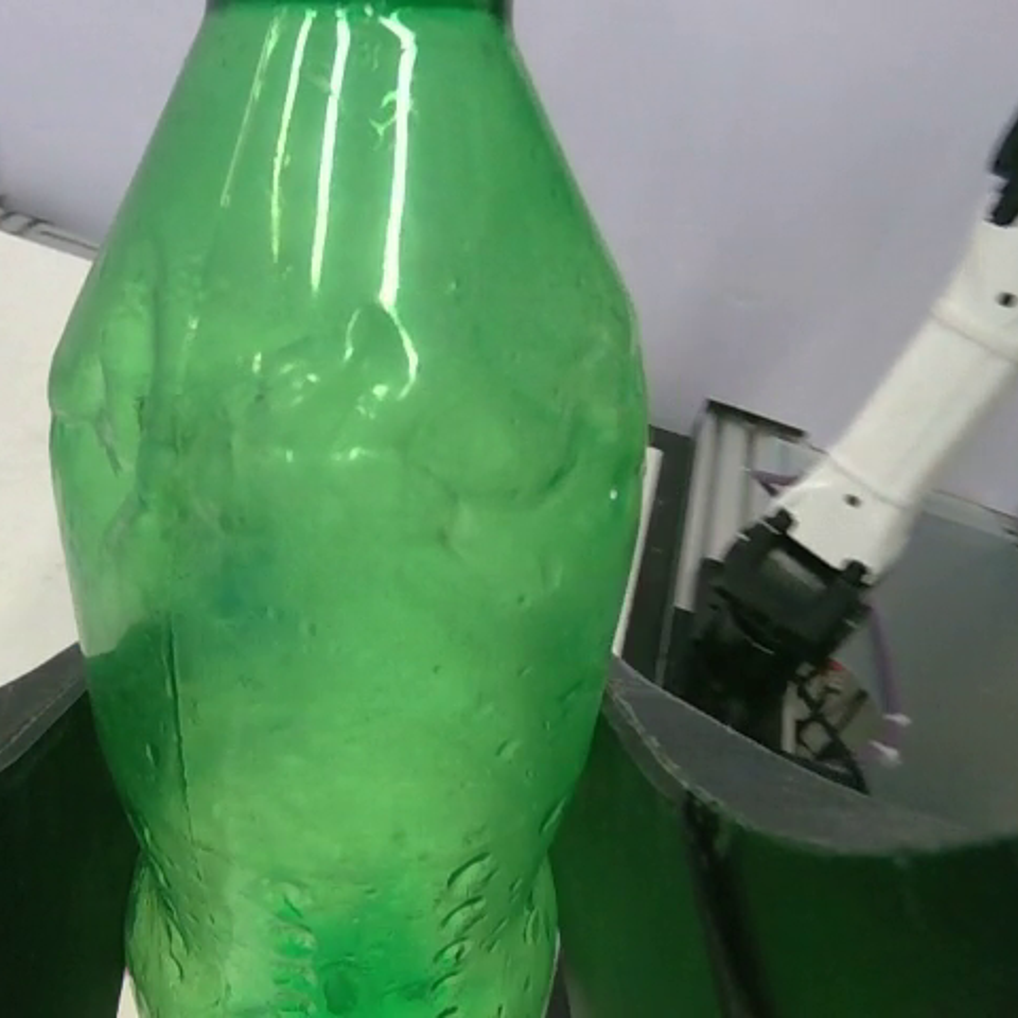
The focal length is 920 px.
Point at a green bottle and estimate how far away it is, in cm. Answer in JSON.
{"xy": [346, 380], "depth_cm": 6.9}
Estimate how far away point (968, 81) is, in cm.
61.4
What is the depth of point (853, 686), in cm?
63.5
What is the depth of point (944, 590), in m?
0.72
